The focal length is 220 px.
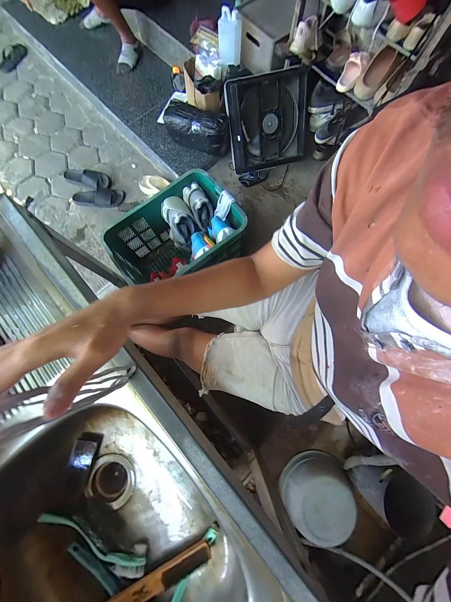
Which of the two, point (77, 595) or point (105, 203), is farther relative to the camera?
point (105, 203)

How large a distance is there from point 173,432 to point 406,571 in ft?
4.060

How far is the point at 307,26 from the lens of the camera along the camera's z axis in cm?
87.7

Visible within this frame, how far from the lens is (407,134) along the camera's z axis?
0.634ft

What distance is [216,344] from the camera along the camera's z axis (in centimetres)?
57.8

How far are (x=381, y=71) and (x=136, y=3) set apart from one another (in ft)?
4.890

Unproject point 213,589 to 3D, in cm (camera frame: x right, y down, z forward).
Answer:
(-2.3, 55.5, 42.4)

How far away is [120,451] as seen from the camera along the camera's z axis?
1.648 ft

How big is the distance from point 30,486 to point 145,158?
5.123ft

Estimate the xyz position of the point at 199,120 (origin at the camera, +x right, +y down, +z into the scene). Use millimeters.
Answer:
(-129, -900, 1098)

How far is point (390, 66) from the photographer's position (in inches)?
33.07

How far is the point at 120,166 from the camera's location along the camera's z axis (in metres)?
1.386

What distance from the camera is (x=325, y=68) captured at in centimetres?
97.4

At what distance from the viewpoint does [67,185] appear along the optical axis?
1.340 metres

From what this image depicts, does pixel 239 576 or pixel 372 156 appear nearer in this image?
pixel 372 156

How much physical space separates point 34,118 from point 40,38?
476mm

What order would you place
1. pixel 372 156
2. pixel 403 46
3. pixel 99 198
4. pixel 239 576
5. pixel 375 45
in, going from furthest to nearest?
pixel 99 198 > pixel 375 45 > pixel 403 46 > pixel 239 576 > pixel 372 156

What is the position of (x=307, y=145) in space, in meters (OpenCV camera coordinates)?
(0.453, -0.856, 1.215)

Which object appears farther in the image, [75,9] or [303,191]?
[75,9]

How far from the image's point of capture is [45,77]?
157.1 cm

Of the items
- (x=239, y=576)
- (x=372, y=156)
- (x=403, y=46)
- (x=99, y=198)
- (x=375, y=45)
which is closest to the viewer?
(x=372, y=156)

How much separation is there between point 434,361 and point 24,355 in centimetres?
35.4

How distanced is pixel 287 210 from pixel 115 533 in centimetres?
140.2
